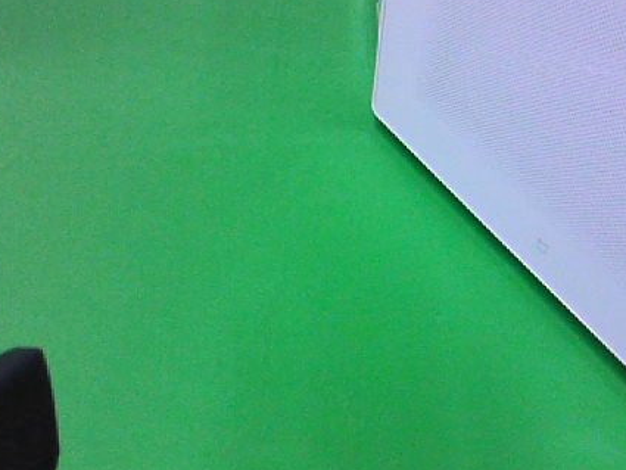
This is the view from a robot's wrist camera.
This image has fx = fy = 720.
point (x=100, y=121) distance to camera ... 54 centimetres
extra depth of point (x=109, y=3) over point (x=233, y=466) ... 27 centimetres
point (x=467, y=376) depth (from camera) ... 39 centimetres
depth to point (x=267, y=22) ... 62 centimetres
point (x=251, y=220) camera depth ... 47 centimetres
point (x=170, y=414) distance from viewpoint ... 38 centimetres
